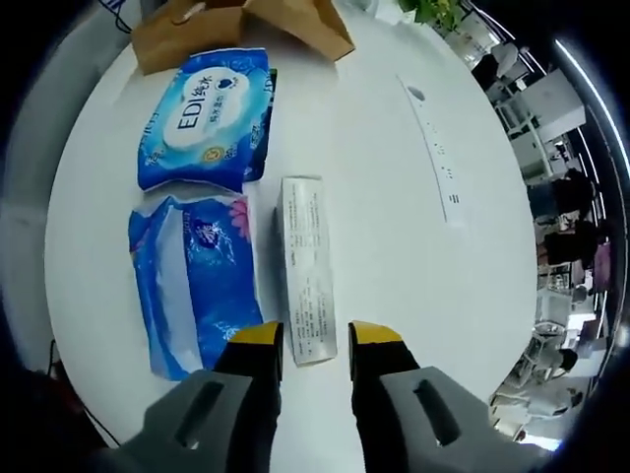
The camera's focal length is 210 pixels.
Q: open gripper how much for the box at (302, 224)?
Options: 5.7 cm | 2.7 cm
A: 2.7 cm
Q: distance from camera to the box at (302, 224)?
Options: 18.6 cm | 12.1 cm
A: 12.1 cm
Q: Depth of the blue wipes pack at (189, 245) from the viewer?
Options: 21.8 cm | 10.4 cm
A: 10.4 cm
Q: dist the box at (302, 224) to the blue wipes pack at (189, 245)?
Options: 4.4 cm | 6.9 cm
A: 6.9 cm
